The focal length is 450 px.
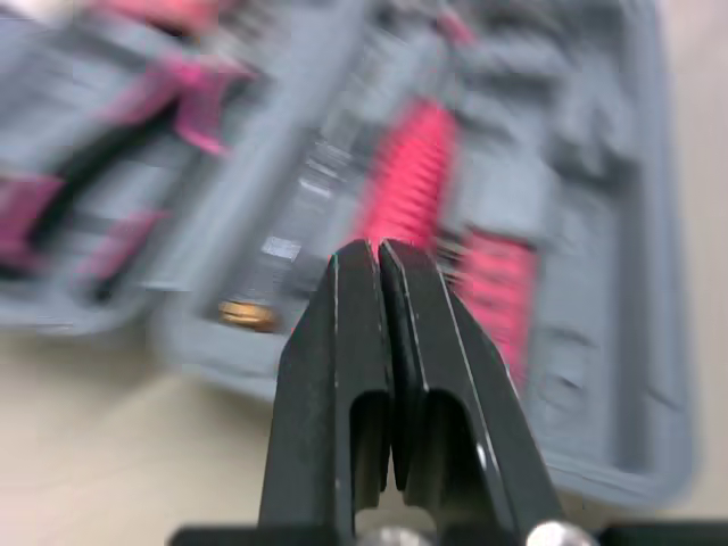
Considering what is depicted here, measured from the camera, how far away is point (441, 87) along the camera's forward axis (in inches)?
6.88

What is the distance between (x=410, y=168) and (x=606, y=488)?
9.8cm

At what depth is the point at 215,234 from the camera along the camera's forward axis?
0.13 metres

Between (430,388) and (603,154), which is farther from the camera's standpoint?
(603,154)

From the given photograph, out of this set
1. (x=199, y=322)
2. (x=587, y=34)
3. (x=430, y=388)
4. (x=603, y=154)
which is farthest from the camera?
(x=587, y=34)

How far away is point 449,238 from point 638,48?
110 mm

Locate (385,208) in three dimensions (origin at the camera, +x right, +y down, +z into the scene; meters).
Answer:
(0.006, -0.019, 0.131)

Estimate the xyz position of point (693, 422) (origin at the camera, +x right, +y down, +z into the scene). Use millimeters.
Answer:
(72, 33, 95)

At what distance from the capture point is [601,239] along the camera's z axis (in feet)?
0.47

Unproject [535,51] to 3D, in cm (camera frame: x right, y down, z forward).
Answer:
(7.1, -9.1, 18.2)

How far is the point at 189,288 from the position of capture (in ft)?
0.39

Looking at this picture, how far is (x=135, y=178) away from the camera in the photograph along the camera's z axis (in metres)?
0.15

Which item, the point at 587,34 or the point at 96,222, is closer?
the point at 96,222

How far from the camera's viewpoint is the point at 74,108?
15.6 cm

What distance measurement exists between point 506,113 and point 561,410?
0.11 metres

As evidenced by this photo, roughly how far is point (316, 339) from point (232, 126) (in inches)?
4.58

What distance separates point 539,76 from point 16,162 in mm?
189

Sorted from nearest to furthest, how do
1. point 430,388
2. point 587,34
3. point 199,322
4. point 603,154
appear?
point 430,388, point 199,322, point 603,154, point 587,34

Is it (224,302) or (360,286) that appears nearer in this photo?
(360,286)

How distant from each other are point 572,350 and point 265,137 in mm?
117

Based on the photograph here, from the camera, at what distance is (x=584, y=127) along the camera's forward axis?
15.8cm

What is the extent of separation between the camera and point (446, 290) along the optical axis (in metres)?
0.07

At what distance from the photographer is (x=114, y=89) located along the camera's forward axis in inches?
6.33
